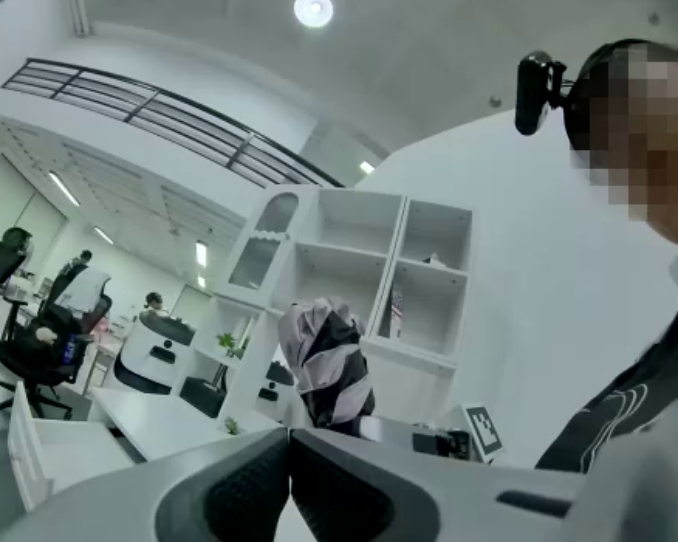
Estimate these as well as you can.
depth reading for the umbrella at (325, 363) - 18.2 centimetres
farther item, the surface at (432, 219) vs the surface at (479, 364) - the surface at (432, 219)
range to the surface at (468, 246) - 88.5 centimetres
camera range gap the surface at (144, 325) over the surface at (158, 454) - 73.7 centimetres
